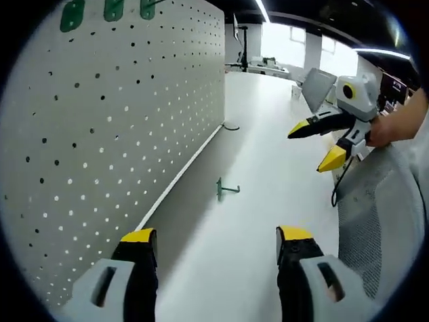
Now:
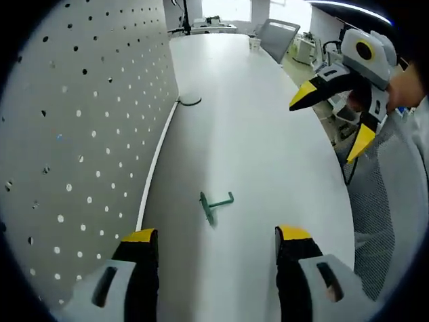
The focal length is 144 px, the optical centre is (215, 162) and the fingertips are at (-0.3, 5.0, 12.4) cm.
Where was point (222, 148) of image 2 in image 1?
[243, 160]
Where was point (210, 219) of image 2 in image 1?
[219, 197]
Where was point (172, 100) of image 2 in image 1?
[218, 122]
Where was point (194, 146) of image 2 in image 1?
[224, 156]
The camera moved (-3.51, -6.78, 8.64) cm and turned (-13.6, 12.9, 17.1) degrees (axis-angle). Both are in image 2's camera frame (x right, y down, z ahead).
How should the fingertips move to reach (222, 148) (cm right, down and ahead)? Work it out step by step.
Same point in image 1: (243, 160)
Lens distortion: small
Without the rotation = (243, 160) rotated by (13.6, -12.9, -17.1) degrees = (204, 122)
Shift in y = 122 − 148 = -26 px
Pixels from centre = 122 − 162 = -40 px
Depth = (focal length × move down − pixels from centre × move ahead) ÷ shift = (144 × (-6.78) − (-40) × 8.64) ÷ (-26) = (-976.32 − (-345.6)) ÷ (-26) = -630.72 ÷ (-26) = 24.3 cm
Right of the camera = (x − centre x) × depth ÷ focal length = (222 − 215) × 24.3 ÷ 144 = 1.2 cm
Down from the camera = (y − centre y) × depth ÷ focal length = (148 − 162) × 24.3 ÷ 144 = -2.4 cm
Offset = (right, down, depth) − fingertips = (1.2, -2.4, 24.3) − (-0.3, 5.0, 12.4) = (1.5, -7.4, 11.9) cm
Is that point where the fingertips would close? no
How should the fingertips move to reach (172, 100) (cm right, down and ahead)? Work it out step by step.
Same point in image 1: (218, 122)
Lens distortion: too large to triangulate
Depth by eye ≈ 28.3 cm
Right of the camera ≈ -9.3 cm
Down from the camera ≈ -13.6 cm
Offset = (right, down, depth) − fingertips = (-9.3, -13.6, 28.3) − (-0.3, 5.0, 12.4) = (-9.0, -18.6, 15.9) cm
Is that point where the fingertips would close? no
